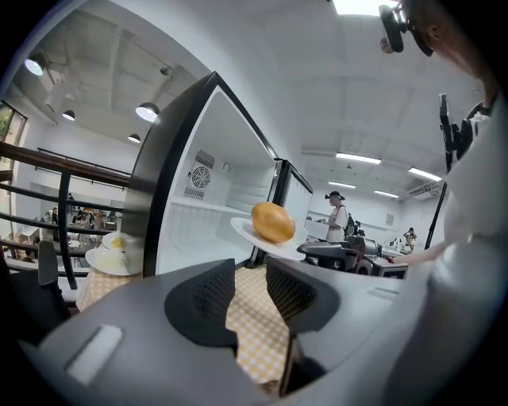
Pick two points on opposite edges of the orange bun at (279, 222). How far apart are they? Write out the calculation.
Real size ~ 7.7 cm
Opposite edges: (252, 222), (294, 222)
Apparent size = 294 - 252 = 42 px
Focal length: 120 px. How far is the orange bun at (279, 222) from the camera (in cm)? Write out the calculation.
Depth = focal length * real size / apparent size = 120 * 7.7 / 42 = 22.0 cm
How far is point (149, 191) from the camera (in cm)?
14.9
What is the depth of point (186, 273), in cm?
7.3
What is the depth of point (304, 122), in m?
2.480
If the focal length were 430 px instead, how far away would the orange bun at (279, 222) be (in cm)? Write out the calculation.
Depth = focal length * real size / apparent size = 430 * 7.7 / 42 = 78.8 cm
